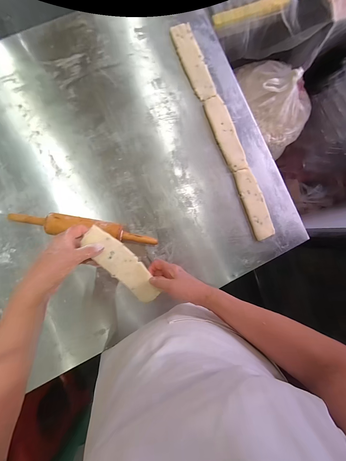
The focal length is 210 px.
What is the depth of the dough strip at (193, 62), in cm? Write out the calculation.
Edge pixels: (177, 25), (208, 98)
Physical size ≈ 21.0 cm
Apparent size = √((208 − 177)² + (98 − 25)²) = 79 px
Depth = focal length × physical size / apparent size = 210 × 21.0 / 79 = 55.8 cm
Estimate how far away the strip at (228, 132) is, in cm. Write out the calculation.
Edge pixels: (211, 97), (240, 170)
Physical size ≈ 20.9 cm
Apparent size = √((240 − 211)² + (170 − 97)²) = 79 px
Depth = focal length × physical size / apparent size = 210 × 20.9 / 79 = 55.6 cm
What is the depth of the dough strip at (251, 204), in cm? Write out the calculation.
Edge pixels: (241, 169), (267, 238)
Physical size ≈ 19.9 cm
Apparent size = √((267 − 241)² + (238 − 169)²) = 74 px
Depth = focal length × physical size / apparent size = 210 × 19.9 / 74 = 56.5 cm
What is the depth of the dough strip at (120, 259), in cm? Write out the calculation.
Edge pixels: (85, 232), (158, 295)
Physical size ≈ 19.7 cm
Apparent size = √((158 − 85)² + (295 − 232)²) = 96 px
Depth = focal length × physical size / apparent size = 210 × 19.7 / 96 = 43.1 cm
